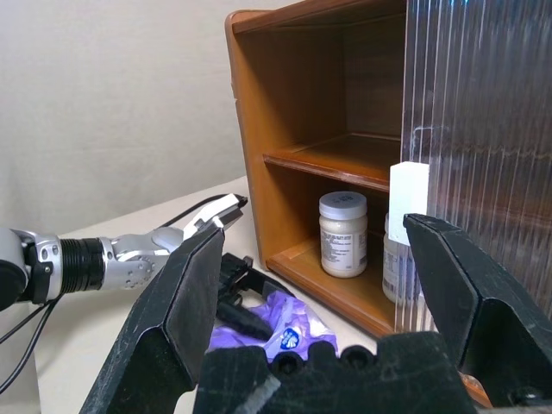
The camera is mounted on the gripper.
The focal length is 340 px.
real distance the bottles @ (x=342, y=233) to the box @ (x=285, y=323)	119 millimeters
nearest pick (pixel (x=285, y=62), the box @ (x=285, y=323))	the box @ (x=285, y=323)
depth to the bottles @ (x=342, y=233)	367 millimeters
